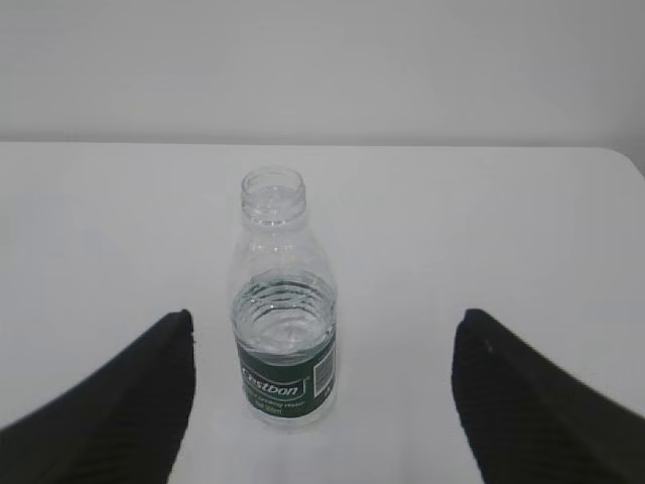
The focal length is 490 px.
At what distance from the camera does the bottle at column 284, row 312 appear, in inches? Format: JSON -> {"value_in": 9.8}
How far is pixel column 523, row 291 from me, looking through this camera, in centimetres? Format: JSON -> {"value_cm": 39.7}
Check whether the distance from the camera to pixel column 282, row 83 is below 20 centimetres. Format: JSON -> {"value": false}
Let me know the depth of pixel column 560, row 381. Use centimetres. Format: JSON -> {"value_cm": 8.5}
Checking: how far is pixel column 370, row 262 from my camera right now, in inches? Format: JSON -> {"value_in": 16.8}
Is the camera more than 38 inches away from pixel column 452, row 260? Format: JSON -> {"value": false}
